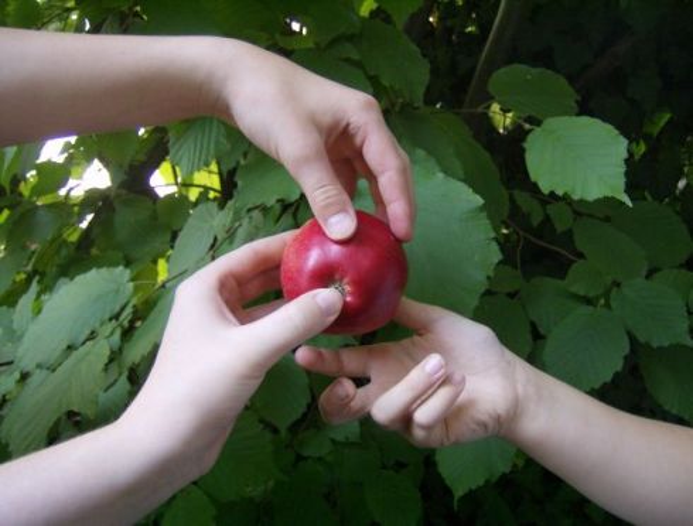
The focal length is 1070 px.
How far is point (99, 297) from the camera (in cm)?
65.6
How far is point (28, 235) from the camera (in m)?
0.827
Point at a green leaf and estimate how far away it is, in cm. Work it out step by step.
Position in the image: (451, 245)
Edge pixels: (429, 157), (458, 311)
Span in pixels = √((458 - 429)² + (311 - 157)²) = 157 px
Real span ≈ 8.8 cm
Depth = focal length × real span / span in pixels = 1070 × 8.8 / 157 = 60.0 cm
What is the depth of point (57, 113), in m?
0.581
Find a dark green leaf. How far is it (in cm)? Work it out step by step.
Position in the image: (74, 314)
Edge pixels: (17, 361), (126, 270)
Span in pixels = √((126 - 17)² + (361 - 270)²) = 142 px
Real span ≈ 8.7 cm
Depth = focal length × real span / span in pixels = 1070 × 8.7 / 142 = 65.6 cm
